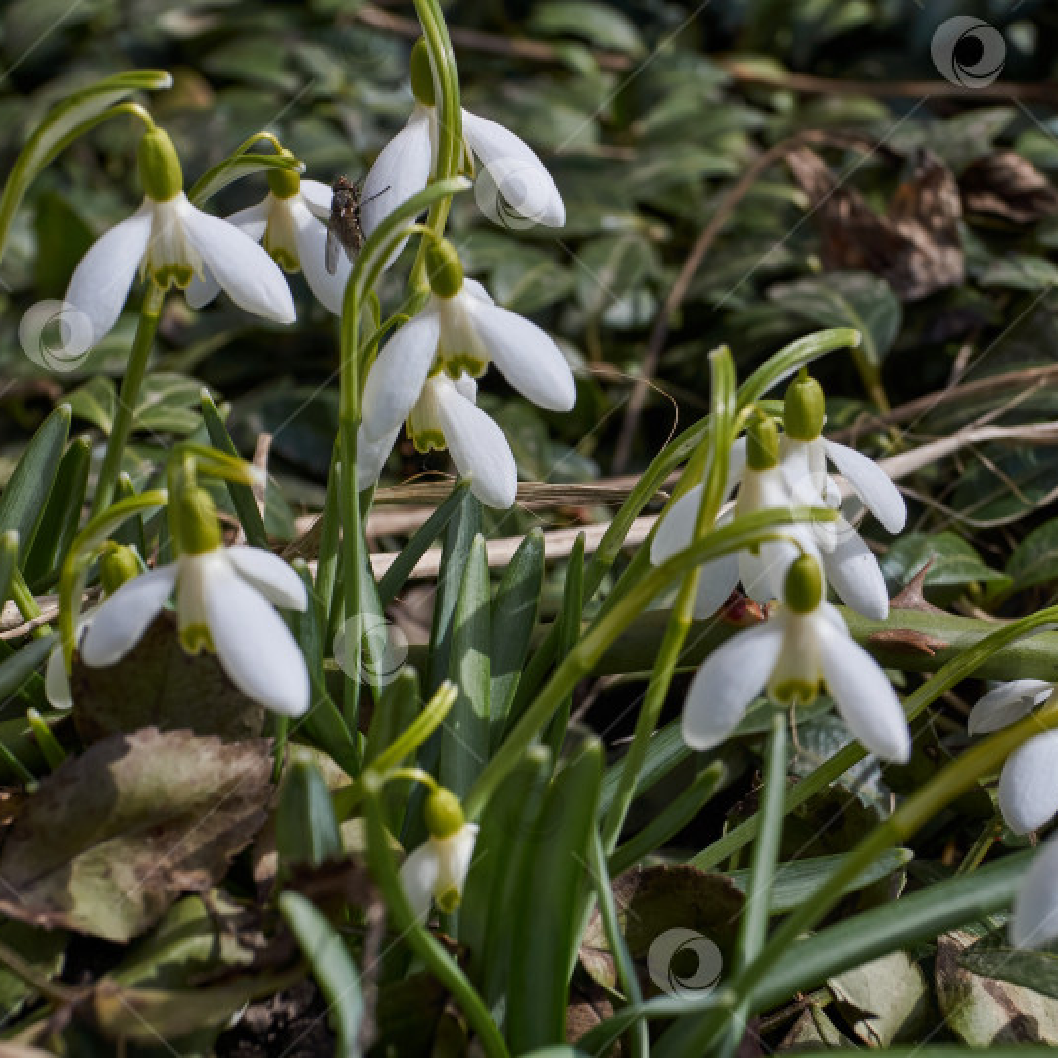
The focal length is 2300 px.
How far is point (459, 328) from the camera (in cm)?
25.2
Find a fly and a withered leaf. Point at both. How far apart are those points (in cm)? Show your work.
Fly: pixel (345, 222), depth ≈ 27.1 cm
Withered leaf: pixel (132, 829), depth ≈ 25.8 cm
Offset in the image plane ≈ 7.4 cm
Depth offset = 27.1 - 25.8 = 1.3 cm
Total distance = sqrt(offset in the image plane^2 + depth offset^2) = sqrt(7.4^2 + 1.3^2) = 7.5 cm
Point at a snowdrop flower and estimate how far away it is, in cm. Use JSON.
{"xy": [451, 375], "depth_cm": 25.8}
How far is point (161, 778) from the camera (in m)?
0.258
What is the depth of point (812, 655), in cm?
23.1
